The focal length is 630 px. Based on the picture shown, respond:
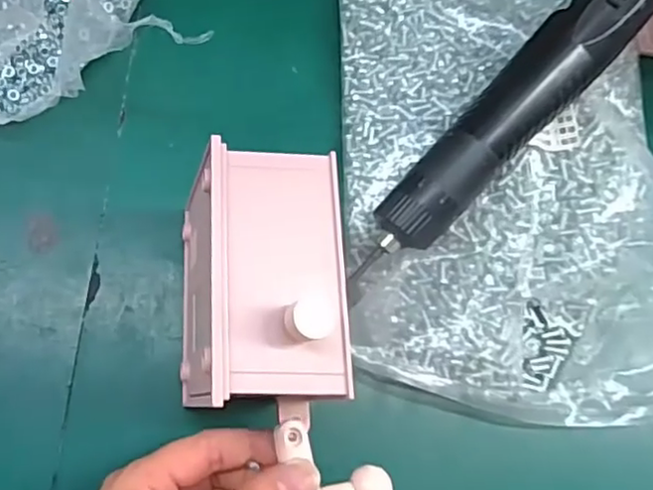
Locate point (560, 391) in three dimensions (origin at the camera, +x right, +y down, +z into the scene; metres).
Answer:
(0.114, 0.073, 0.373)

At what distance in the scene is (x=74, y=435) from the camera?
31.6 cm

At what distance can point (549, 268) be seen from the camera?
0.388 meters

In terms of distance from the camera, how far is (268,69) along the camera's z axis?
395 millimetres

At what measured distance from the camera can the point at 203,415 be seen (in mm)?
342

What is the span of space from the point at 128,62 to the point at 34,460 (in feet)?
0.768

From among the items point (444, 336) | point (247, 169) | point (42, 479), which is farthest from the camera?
point (444, 336)

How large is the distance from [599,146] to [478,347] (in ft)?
0.453

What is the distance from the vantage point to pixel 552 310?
0.391m

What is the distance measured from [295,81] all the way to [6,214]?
0.195 m

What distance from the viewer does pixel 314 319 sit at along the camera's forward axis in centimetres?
24.2

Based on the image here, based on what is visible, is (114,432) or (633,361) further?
(633,361)

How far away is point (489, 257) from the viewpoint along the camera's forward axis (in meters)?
0.377

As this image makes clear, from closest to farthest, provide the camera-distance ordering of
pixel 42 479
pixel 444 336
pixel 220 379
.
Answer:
pixel 220 379, pixel 42 479, pixel 444 336

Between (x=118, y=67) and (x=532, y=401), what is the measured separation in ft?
0.972

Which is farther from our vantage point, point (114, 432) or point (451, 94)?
point (451, 94)

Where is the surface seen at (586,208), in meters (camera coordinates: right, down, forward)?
(0.137, -0.023, 0.391)

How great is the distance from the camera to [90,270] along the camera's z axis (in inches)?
13.36

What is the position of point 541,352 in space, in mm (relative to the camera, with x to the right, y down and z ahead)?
(111, 56, 390)

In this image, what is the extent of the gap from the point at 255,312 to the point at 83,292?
0.133 meters

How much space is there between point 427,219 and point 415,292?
1.85 inches

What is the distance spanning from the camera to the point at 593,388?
38.0 centimetres

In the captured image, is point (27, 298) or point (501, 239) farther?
point (501, 239)
